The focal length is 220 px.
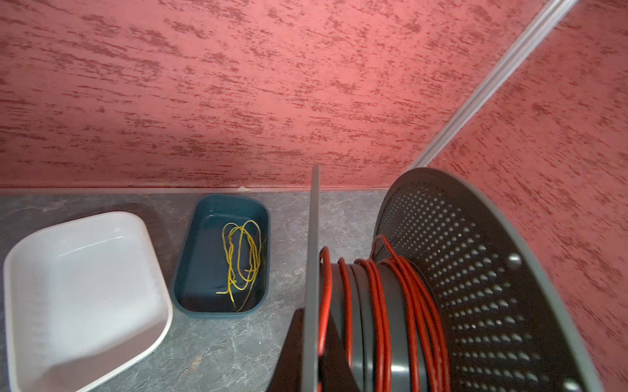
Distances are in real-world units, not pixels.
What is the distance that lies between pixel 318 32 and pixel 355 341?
44.9cm

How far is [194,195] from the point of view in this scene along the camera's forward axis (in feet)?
1.835

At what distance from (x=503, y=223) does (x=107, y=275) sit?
551 millimetres

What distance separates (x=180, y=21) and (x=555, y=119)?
81.9 centimetres

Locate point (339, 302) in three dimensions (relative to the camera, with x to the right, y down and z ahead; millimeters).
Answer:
(14, 51, 111)

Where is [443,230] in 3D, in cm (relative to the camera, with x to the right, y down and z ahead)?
(6.2, 1.6, 10.4)

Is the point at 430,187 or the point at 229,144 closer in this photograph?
the point at 430,187

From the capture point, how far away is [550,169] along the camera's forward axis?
54.5cm

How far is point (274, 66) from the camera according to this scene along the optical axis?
41.9 cm

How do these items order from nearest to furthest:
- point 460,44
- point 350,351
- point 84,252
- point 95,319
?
point 350,351 → point 95,319 → point 84,252 → point 460,44

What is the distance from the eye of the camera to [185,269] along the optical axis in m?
0.432

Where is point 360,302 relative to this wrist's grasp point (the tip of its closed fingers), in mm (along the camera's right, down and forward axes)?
(25, 0, 17)

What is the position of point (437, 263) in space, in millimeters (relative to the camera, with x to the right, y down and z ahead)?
(62, 32, 108)

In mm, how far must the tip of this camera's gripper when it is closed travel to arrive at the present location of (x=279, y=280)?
439

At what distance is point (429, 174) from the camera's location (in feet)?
0.381

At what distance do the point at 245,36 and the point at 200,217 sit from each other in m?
0.357

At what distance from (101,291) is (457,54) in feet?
2.863

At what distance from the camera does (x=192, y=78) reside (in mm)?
392

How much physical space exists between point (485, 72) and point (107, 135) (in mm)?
924

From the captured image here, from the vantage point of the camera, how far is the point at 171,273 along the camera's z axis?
0.435 m

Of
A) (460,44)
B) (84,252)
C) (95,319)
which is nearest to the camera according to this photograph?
(95,319)

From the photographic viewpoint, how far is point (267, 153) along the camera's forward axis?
57.9 centimetres

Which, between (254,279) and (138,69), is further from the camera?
(254,279)

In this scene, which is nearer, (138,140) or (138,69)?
(138,69)

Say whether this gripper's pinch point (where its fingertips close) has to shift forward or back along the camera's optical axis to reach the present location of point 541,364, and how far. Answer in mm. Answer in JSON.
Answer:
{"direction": "back", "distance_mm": 31}

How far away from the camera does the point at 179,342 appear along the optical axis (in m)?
0.378

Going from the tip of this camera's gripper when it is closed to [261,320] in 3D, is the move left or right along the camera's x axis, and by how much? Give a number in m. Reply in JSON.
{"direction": "left", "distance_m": 0.100}
